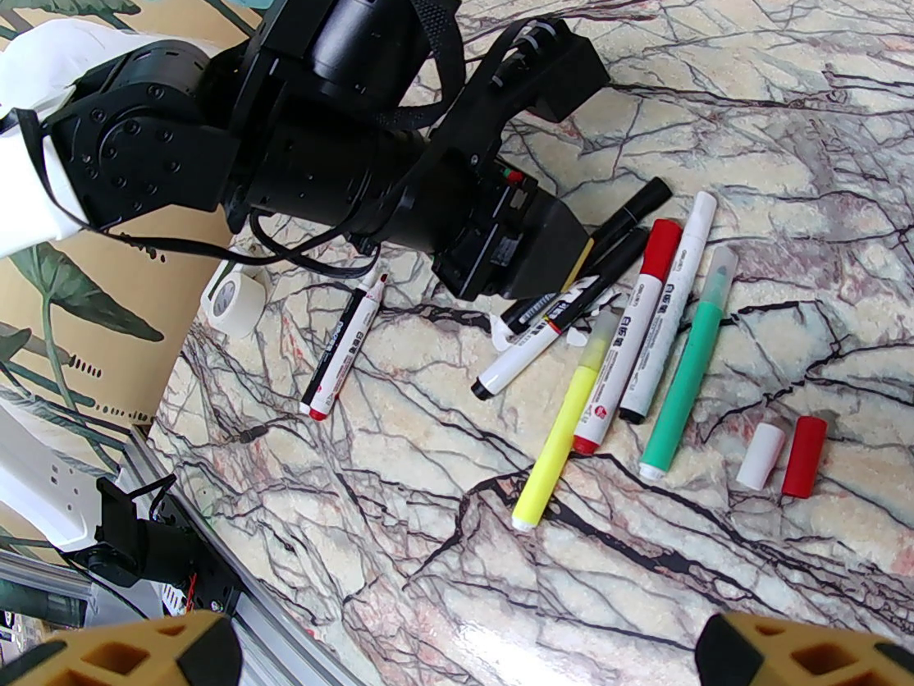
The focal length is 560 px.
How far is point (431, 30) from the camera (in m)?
0.190
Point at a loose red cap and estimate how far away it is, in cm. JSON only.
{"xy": [805, 457], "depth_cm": 21.9}
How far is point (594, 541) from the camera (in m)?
0.278
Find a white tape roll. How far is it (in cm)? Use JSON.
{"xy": [235, 295], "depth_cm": 54.0}
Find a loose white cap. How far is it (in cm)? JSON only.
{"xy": [760, 455], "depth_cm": 23.3}
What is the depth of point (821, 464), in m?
0.224
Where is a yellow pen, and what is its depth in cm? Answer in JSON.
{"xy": [563, 441], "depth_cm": 30.0}
